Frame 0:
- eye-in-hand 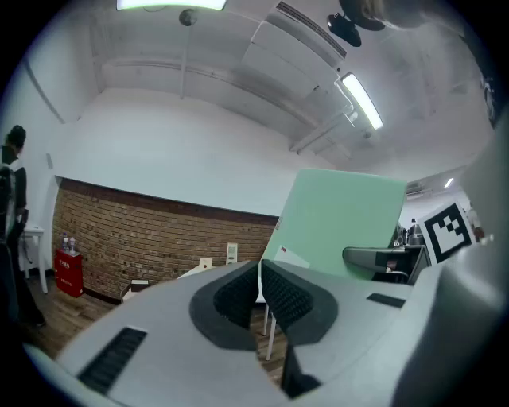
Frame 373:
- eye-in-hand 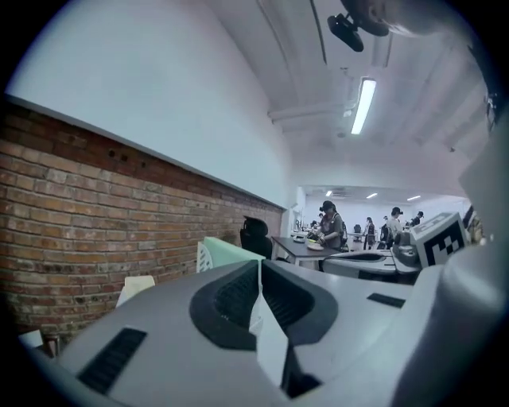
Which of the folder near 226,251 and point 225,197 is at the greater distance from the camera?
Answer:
Point 225,197.
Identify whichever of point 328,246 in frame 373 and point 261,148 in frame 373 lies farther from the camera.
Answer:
Point 328,246 in frame 373.
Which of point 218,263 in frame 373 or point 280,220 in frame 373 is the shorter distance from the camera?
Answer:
Point 218,263 in frame 373.
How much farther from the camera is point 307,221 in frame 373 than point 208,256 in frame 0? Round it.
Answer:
3.8 metres.
